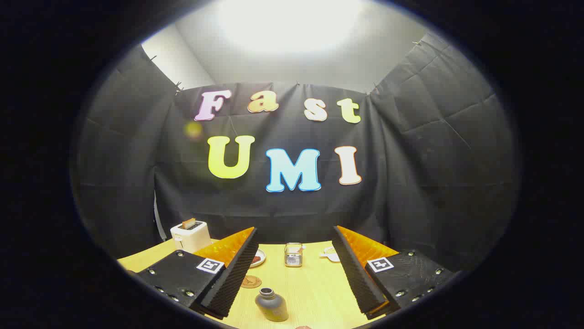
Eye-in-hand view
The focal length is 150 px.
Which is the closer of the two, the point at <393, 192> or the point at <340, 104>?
the point at <393, 192>
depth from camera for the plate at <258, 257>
53.1 centimetres
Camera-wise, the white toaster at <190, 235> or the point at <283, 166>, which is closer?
the white toaster at <190, 235>
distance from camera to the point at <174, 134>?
88.3 centimetres
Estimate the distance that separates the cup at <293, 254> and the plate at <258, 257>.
16.3 centimetres
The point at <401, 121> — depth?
71.9 centimetres
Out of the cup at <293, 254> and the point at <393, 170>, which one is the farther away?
the point at <393, 170>
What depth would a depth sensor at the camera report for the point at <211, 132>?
91.7 centimetres
